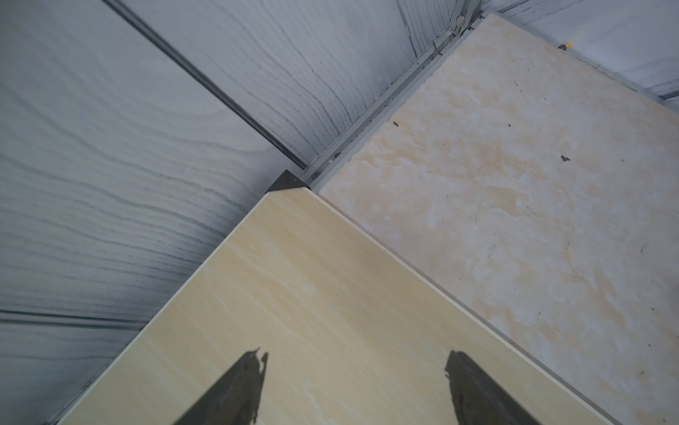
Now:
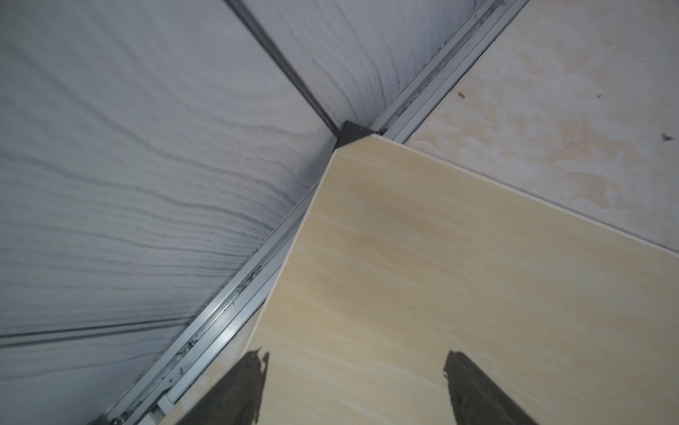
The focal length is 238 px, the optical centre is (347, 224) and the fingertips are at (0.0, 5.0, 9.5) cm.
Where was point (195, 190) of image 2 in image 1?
[142, 191]
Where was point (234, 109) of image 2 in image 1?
[176, 125]
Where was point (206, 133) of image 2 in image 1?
[150, 143]
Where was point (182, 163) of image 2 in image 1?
[128, 167]
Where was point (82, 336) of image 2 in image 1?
[26, 324]
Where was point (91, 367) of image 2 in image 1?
[33, 361]
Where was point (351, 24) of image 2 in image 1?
[285, 65]
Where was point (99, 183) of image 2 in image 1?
[49, 176]
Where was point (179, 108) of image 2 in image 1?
[122, 121]
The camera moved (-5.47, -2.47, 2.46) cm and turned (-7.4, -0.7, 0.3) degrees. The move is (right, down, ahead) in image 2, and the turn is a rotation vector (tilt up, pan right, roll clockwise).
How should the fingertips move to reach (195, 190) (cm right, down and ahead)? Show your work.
Match in image 1: (142, 191)
Lens distortion: small
Corrected for the turn = (142, 191) rotated by (7.4, 0.7, -0.3) degrees = (141, 161)
Disparity in x = 141 - 195 = -54 px
Pixels from centre = 141 - 347 = -206 px
Depth = (focal length * move right - pixels from centre * move ahead) / disparity = (238 * (-5.47) - (-206) * 2.46) / (-54) = (-1301.86 - (-506.76)) / (-54) = -795.1 / (-54) = 14.7 cm
Right of the camera = (x - centre x) * depth / focal length = (195 - 347) * 14.7 / 238 = -9.4 cm
Down from the camera = (y - centre y) * depth / focal length = (190 - 224) * 14.7 / 238 = -2.1 cm
Offset = (right, down, depth) - fingertips = (-9.4, -2.1, 14.7) - (0.0, 5.0, 9.5) = (-9.4, -7.1, 5.2) cm
Would the fingertips close on that exact spot? no
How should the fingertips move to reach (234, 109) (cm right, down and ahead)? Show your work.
Match in image 1: (176, 125)
Lens distortion: small
Corrected for the turn = (176, 125) rotated by (7.4, 0.7, -0.3) degrees = (169, 89)
Disparity in x = 169 - 234 = -65 px
Pixels from centre = 169 - 347 = -178 px
Depth = (focal length * move right - pixels from centre * move ahead) / disparity = (238 * (-5.47) - (-178) * 2.46) / (-65) = (-1301.86 - (-437.88)) / (-65) = -863.98 / (-65) = 13.3 cm
Right of the camera ≈ -6.3 cm
Down from the camera ≈ -6.0 cm
Offset = (right, down, depth) - fingertips = (-6.3, -6.0, 13.3) - (0.0, 5.0, 9.5) = (-6.3, -11.0, 3.8) cm
Would the fingertips close on that exact spot? no
